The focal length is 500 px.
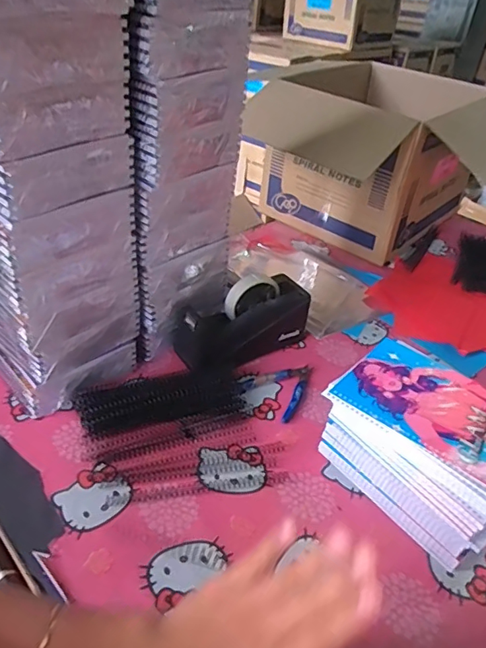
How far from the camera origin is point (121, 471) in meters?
0.60

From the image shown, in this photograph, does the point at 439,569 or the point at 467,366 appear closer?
the point at 439,569

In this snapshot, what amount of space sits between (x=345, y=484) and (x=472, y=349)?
0.38 m

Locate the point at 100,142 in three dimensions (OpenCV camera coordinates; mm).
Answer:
(-151, -192, 531)

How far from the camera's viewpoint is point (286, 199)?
1.16 meters

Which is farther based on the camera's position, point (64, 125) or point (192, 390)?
point (192, 390)

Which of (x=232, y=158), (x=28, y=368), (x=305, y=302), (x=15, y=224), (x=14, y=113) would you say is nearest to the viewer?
(x=14, y=113)

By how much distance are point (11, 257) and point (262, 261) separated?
855 mm

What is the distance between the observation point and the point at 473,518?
1.637ft

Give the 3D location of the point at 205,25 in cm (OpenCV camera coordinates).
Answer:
(-4.0, -31.7, 53.3)

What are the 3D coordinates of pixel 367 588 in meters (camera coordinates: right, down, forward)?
(0.077, 0.165, 0.313)

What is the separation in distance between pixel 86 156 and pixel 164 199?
111 mm

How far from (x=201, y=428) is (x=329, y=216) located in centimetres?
64.9

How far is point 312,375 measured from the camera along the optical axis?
29.98 inches

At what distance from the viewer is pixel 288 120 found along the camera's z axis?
974mm

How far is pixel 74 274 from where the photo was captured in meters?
0.57

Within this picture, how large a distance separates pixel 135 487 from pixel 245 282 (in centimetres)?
32.5

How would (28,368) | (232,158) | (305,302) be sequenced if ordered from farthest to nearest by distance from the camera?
(305,302)
(232,158)
(28,368)

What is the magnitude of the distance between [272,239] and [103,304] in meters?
0.58

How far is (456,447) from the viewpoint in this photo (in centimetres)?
52.1

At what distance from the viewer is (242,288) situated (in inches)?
29.34

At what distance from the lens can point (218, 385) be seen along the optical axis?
2.314ft
